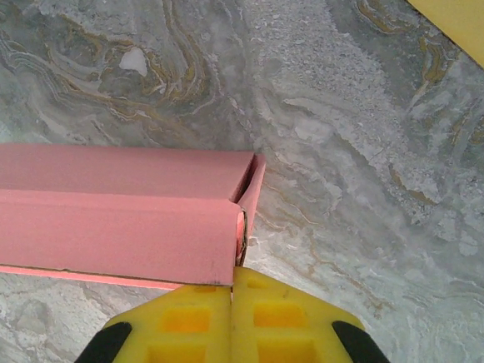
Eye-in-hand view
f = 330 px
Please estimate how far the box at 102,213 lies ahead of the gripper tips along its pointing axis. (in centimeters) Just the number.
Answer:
1.6
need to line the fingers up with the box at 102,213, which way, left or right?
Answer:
left
